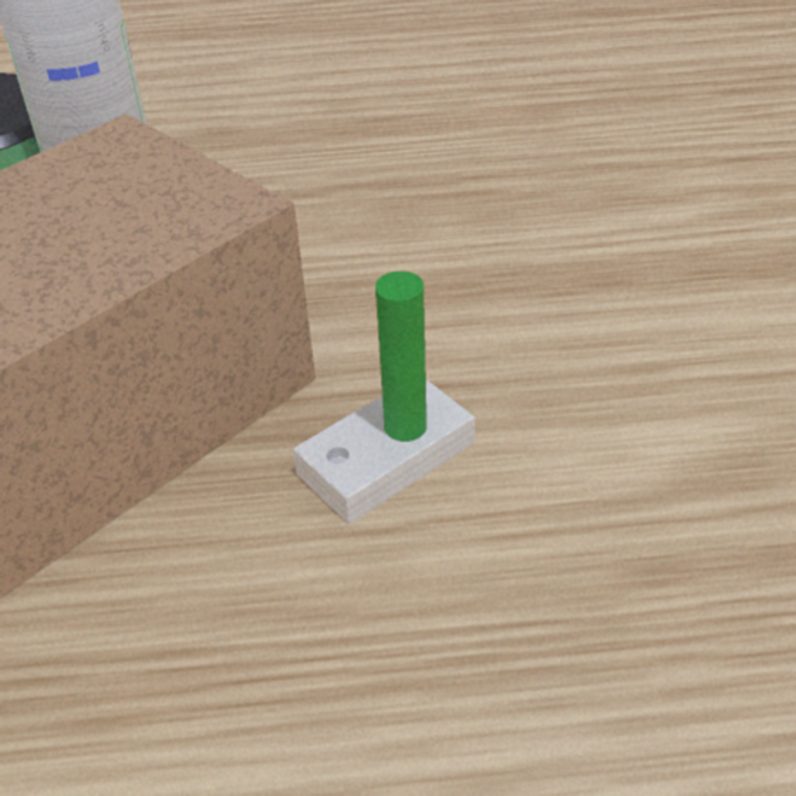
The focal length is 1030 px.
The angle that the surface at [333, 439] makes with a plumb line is 89°.
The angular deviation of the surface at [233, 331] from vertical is 0°.
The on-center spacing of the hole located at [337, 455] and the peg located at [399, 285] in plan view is 28 millimeters.
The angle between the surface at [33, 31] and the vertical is 0°.
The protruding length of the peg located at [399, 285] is 65 millimeters.
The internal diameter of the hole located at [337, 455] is 8 millimeters.
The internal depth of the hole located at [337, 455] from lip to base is 5 millimeters.
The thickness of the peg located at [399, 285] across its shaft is 16 millimeters.
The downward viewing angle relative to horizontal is 44°.
